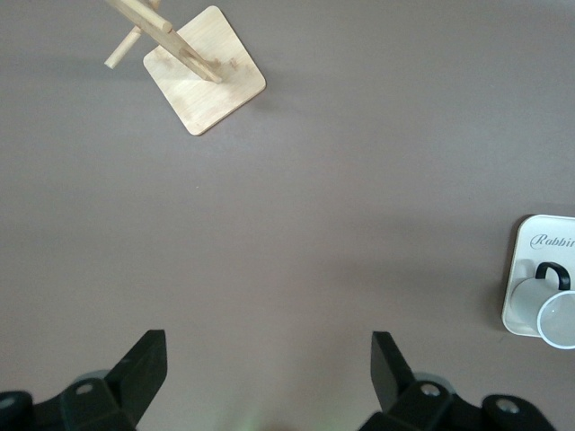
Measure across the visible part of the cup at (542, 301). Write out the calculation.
Physical size ≈ 12.8 cm
Edges: (542, 262), (542, 338)
Size in pixels = 338 − 262 = 76 px
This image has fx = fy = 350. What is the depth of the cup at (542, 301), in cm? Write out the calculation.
Distance = focal length × physical size ÷ size in pixels = 350 × 12.8 ÷ 76 = 58.9 cm
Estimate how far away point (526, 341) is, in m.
0.634
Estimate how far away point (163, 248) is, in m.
0.654
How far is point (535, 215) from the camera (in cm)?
59.3
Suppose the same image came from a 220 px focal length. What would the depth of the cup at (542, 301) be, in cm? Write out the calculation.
Distance = focal length × physical size ÷ size in pixels = 220 × 12.8 ÷ 76 = 37.1 cm
